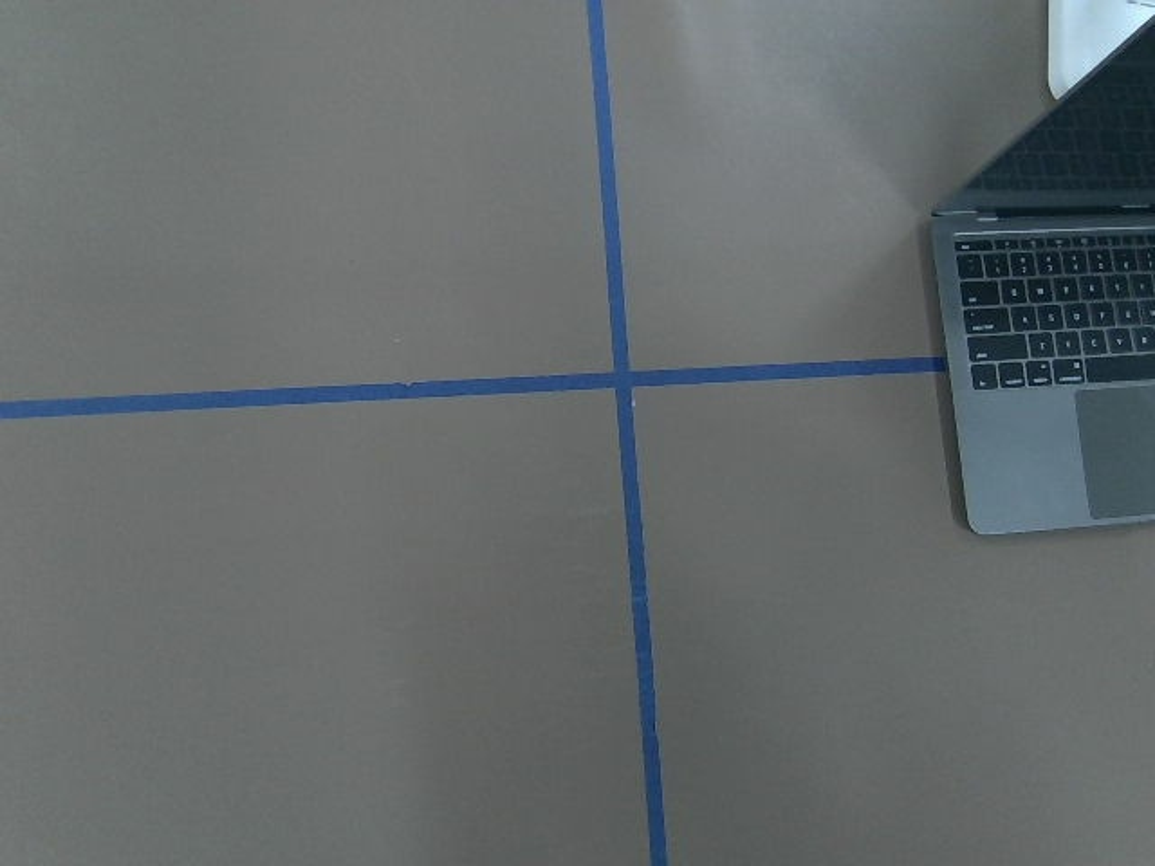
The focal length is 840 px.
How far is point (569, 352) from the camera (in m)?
0.528
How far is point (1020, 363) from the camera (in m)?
0.553
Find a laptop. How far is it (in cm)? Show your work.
Position in the image: (1044, 242)
Edge pixels: (1043, 118), (1043, 529)
Size in pixels = 529 - 118 = 411 px
True size ≈ 25.6 cm
Distance = focal length · true size / size in pixels = 840 · 25.6 / 411 = 52.3 cm
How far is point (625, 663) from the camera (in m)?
0.512
